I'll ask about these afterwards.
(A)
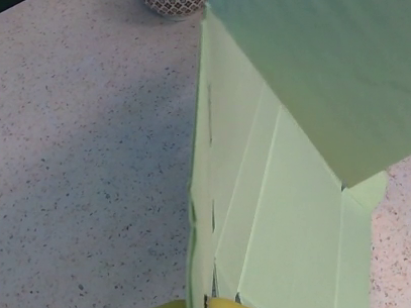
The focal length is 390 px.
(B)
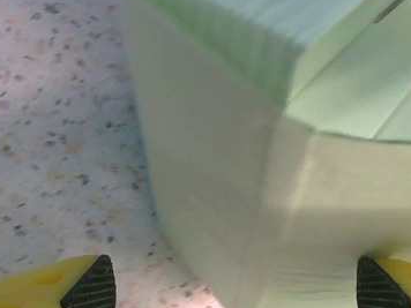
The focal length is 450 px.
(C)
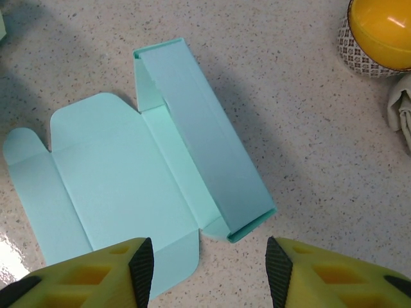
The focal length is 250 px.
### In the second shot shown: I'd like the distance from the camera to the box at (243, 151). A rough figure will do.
8 cm.

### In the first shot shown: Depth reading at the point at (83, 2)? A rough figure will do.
54 cm.

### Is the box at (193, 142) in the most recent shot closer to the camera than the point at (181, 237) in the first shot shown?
Yes.

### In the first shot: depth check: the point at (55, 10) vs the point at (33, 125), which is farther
The point at (55, 10).

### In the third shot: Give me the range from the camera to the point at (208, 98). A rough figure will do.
19 cm.

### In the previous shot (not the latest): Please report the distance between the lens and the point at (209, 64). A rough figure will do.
7 cm.

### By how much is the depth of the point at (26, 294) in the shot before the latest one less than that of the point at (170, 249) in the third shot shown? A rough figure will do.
18 cm.

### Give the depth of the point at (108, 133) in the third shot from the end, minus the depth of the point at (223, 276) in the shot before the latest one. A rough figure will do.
28 cm.

